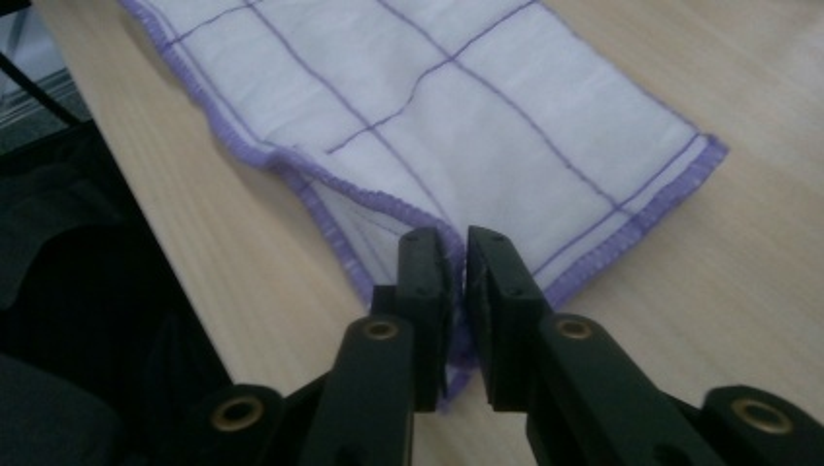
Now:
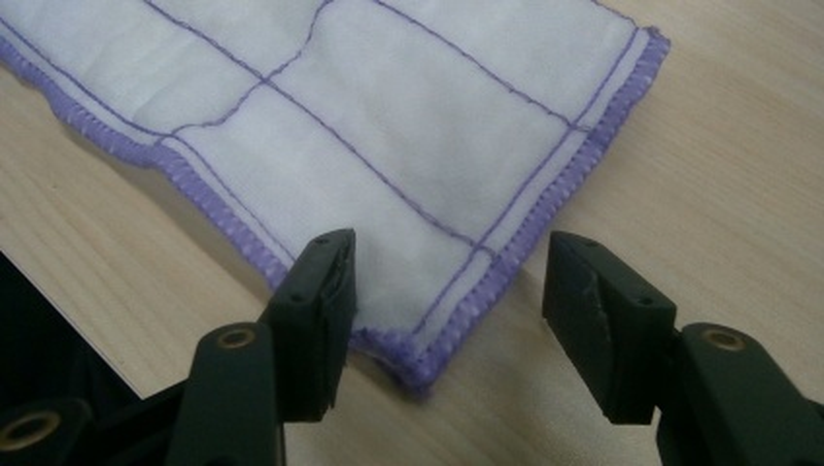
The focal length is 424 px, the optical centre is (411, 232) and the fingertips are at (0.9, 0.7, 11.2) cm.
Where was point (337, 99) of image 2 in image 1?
[424, 152]
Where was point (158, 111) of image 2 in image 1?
[285, 135]
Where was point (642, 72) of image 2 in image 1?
[692, 174]
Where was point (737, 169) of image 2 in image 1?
[787, 275]
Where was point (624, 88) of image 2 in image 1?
[673, 184]
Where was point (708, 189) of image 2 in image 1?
[752, 287]
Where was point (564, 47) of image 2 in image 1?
[624, 139]
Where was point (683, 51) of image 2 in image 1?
[749, 156]
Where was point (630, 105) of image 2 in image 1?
[675, 200]
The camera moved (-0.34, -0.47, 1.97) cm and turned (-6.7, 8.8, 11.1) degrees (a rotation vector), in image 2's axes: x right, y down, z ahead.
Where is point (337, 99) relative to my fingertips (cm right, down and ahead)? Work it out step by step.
In image 1: (424, 152)
Lens distortion: small
With the camera's turn undone = (424, 152) rotated by (6.7, -8.8, -11.1) degrees = (337, 104)
Shift in y = 104 − 99 = 5 px, too small to triangulate
Depth by eye ≈ 13.1 cm
Right of the camera = (x − centre x) × depth ÷ focal length = (337 − 411) × 13.1 ÷ 424 = -2.3 cm
Down from the camera = (y − centre y) × depth ÷ focal length = (99 − 232) × 13.1 ÷ 424 = -4.1 cm
Offset = (right, down, depth) − fingertips = (-2.3, -4.1, 13.1) − (0.9, 0.7, 11.2) = (-3.2, -4.8, 1.9) cm
Between the fingers? no
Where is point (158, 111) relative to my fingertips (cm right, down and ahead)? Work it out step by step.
In image 1: (285, 135)
Lens distortion: small, but there's too little parallax to triangulate reliably
Depth by eye ≈ 12.8 cm
Right of the camera = (x − centre x) × depth ÷ focal length = (158 − 411) × 12.8 ÷ 424 = -7.6 cm
Down from the camera = (y − centre y) × depth ÷ focal length = (111 − 232) × 12.8 ÷ 424 = -3.7 cm
Offset = (right, down, depth) − fingertips = (-7.6, -3.7, 12.8) − (0.9, 0.7, 11.2) = (-8.5, -4.4, 1.6) cm
Between the fingers? no
